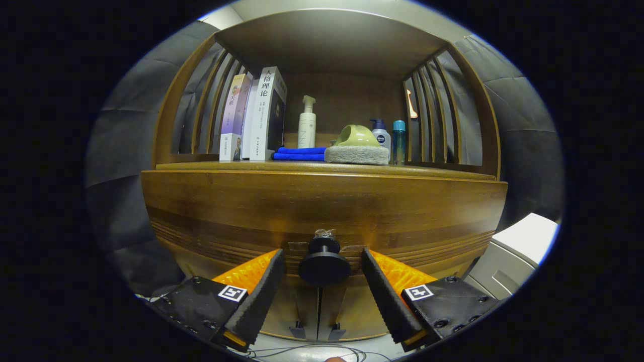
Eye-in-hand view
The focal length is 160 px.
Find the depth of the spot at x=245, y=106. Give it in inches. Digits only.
12.1
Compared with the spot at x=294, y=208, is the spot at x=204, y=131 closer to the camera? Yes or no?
No.
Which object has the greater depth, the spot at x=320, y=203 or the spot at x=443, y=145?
spot at x=443, y=145
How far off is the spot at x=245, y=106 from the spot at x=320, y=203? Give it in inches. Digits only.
13.4
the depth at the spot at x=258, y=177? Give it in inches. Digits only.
5.4
